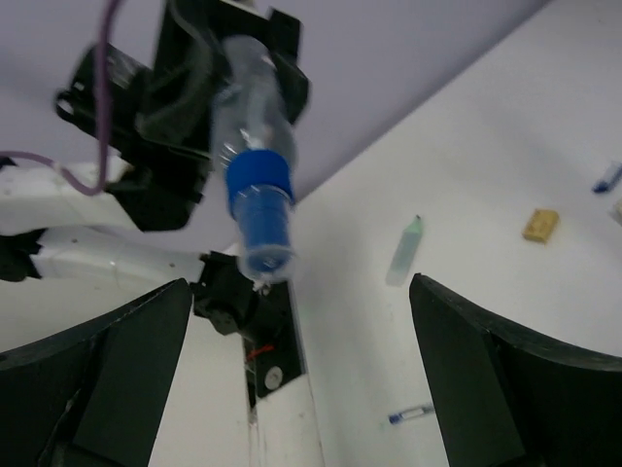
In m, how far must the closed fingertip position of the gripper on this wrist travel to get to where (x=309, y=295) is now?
0.420

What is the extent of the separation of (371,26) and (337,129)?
177 millimetres

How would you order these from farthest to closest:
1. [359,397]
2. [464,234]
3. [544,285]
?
1. [464,234]
2. [359,397]
3. [544,285]

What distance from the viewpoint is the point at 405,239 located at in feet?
1.643

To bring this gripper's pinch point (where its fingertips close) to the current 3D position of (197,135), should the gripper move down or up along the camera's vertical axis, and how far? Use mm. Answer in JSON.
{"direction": "up", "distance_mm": 75}

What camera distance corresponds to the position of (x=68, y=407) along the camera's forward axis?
0.076 m

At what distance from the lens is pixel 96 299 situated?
0.899 metres

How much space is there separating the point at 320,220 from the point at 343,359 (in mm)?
273

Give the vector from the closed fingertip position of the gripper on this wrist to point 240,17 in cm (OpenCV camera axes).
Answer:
(-4.0, -15.6, 9.0)

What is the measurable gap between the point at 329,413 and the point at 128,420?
358 millimetres

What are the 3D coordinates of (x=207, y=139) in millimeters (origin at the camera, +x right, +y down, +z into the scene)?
(-60, -55, 220)

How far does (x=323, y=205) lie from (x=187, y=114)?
0.514 meters

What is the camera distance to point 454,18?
62.4 centimetres

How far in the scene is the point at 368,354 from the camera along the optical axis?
0.434 meters

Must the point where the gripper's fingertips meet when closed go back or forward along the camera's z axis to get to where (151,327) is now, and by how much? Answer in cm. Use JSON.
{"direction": "back", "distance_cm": 3.5}

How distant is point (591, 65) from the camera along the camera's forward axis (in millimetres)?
475

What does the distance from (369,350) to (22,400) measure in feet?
1.315

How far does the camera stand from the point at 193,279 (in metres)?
0.470

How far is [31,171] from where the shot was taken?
0.382 m

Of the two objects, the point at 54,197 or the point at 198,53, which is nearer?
the point at 198,53

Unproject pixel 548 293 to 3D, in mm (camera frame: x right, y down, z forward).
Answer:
(215, 52, 347)

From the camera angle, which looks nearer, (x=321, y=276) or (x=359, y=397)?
(x=359, y=397)

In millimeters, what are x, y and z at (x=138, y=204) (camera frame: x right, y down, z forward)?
(-156, -28, 342)

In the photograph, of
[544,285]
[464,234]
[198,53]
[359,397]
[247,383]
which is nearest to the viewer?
[198,53]

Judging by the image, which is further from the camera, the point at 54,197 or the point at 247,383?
the point at 247,383

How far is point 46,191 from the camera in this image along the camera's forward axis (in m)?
0.367

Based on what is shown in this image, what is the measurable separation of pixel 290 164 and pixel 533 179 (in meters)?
0.393
